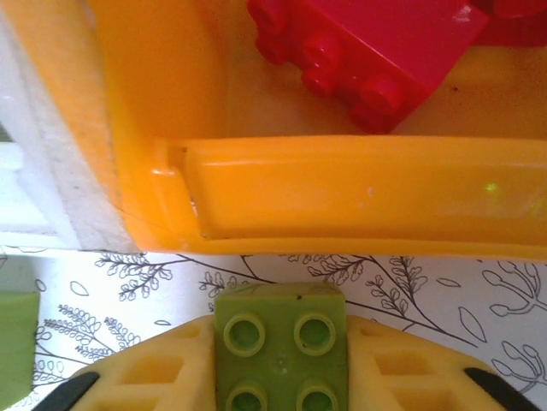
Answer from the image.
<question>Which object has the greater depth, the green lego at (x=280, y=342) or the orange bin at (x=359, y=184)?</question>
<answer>the green lego</answer>
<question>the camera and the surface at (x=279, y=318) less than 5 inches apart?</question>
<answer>yes</answer>
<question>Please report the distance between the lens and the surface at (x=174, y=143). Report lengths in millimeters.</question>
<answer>54 millimeters</answer>
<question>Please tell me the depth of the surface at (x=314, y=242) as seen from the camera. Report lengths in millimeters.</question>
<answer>65 millimeters</answer>
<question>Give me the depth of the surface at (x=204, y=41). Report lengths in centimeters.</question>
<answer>7.5 centimeters</answer>
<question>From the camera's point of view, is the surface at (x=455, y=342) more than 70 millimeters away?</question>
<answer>yes</answer>
